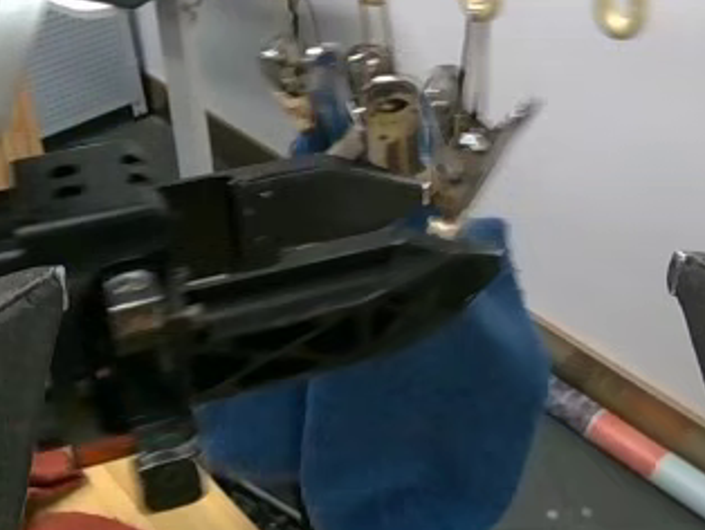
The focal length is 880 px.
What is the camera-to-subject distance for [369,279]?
169mm

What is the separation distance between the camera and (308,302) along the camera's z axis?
0.542 feet

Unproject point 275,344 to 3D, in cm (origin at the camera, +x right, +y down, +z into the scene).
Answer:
(-1.4, 1.5, 16.5)

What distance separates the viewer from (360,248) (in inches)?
6.80

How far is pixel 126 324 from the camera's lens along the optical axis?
0.500 feet

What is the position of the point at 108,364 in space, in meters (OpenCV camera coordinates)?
(-0.045, 0.018, 0.160)

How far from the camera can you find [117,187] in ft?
0.55

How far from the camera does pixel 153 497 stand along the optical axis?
0.17 metres

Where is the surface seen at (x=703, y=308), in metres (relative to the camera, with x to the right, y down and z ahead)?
(0.039, 0.005, 0.102)

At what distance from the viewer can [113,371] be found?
16.0 centimetres

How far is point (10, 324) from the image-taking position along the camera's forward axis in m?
0.09

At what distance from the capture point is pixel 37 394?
9.7cm
